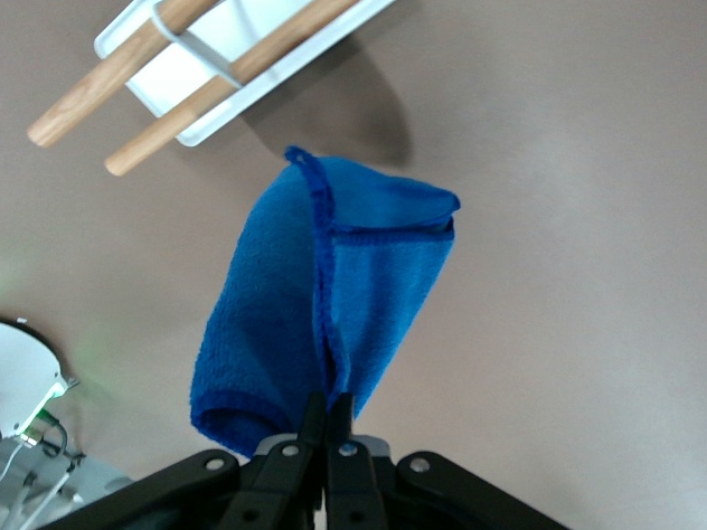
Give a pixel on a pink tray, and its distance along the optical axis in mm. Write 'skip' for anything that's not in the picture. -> skip
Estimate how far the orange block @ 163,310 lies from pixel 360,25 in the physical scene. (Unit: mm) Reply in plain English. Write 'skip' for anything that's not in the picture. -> skip
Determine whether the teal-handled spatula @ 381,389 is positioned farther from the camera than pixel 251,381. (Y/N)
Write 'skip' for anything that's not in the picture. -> skip
